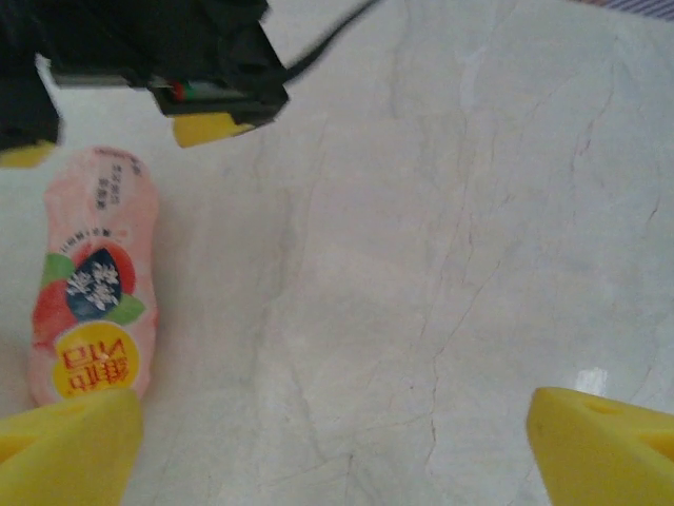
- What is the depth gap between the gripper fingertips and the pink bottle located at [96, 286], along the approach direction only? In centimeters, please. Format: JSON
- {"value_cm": 14.0}
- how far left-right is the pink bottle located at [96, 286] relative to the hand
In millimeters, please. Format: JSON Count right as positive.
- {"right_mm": -137}
